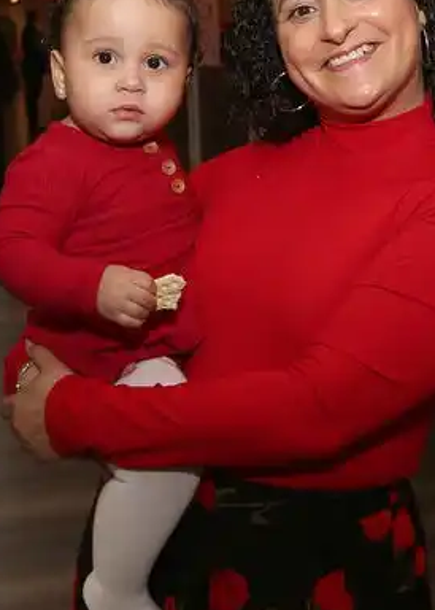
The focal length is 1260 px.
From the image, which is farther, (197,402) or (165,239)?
(165,239)

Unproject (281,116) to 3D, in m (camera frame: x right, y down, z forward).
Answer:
(0.07, -0.21, 1.41)

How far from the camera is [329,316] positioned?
1.24 metres

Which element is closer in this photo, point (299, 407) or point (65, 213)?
point (299, 407)

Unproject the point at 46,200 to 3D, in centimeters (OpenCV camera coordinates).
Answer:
(-19, -12, 140)

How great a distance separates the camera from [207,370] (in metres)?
1.36

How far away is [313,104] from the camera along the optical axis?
139 centimetres

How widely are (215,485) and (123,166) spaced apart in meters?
0.38

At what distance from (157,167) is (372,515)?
1.53 ft

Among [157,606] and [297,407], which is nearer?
[297,407]

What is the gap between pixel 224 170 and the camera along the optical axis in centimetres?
147

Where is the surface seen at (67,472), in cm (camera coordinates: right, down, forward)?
(-49, 55, 418)

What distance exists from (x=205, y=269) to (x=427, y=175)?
264mm

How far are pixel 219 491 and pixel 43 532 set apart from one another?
240 centimetres

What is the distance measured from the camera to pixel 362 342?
1141 millimetres

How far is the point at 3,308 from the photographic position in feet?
21.2

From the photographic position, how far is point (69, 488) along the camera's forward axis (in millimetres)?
4037

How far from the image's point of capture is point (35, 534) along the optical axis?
3.70 m

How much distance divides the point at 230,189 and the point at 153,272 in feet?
0.43

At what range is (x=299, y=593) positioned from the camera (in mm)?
1381

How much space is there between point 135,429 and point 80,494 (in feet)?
9.31
